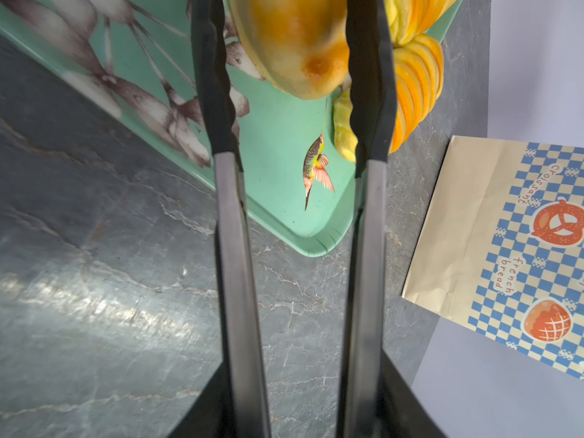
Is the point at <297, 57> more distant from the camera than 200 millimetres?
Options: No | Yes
No
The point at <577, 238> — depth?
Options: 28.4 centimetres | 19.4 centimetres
28.4 centimetres
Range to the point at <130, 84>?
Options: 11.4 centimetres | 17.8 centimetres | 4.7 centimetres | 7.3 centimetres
11.4 centimetres
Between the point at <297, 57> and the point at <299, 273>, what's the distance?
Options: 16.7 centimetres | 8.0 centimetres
16.7 centimetres
